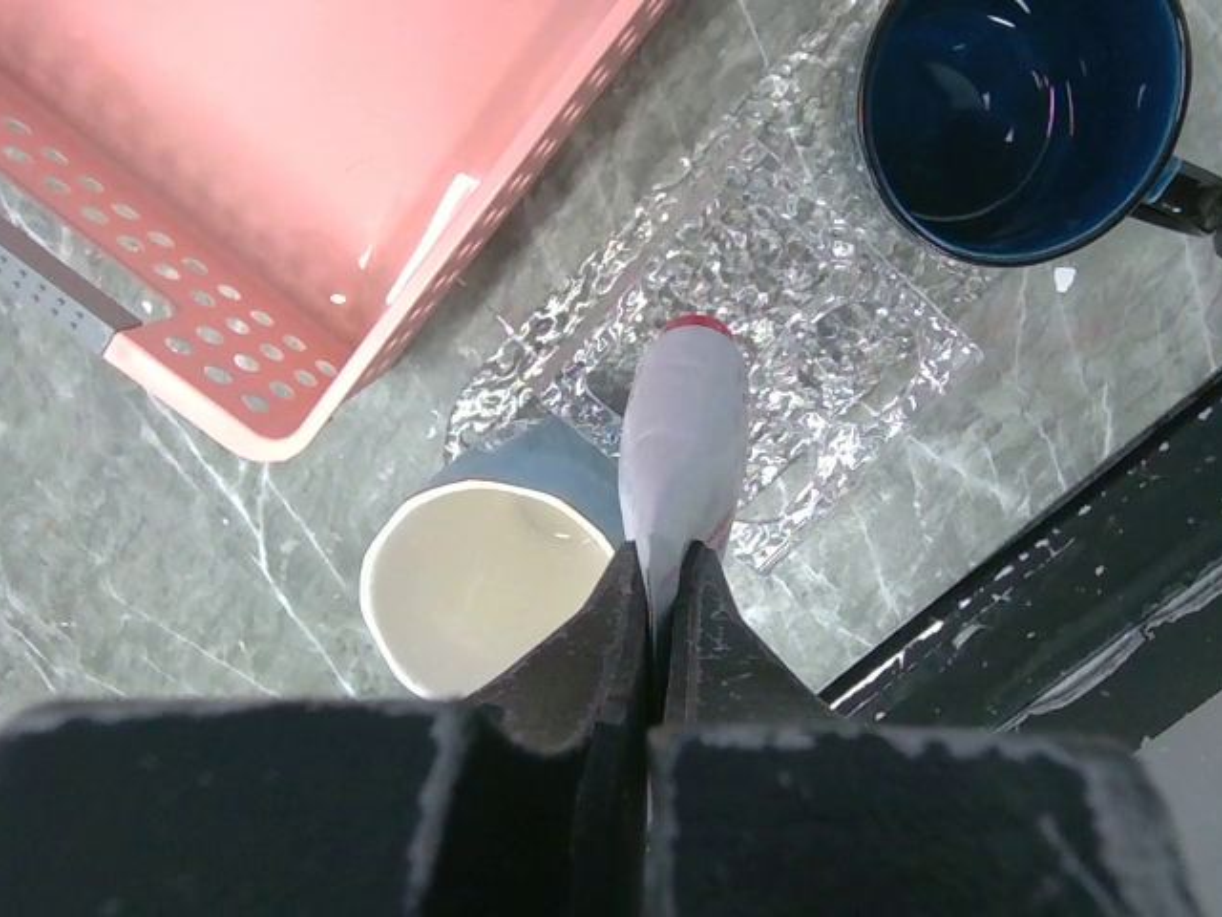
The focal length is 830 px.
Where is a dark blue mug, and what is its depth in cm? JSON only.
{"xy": [1024, 94], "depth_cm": 29.2}
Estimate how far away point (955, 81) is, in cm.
29.2
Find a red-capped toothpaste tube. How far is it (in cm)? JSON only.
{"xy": [680, 469], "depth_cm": 15.5}
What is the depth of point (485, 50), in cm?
30.0
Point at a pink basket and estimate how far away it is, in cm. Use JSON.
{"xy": [287, 148], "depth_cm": 31.2}
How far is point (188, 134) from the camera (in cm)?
31.0
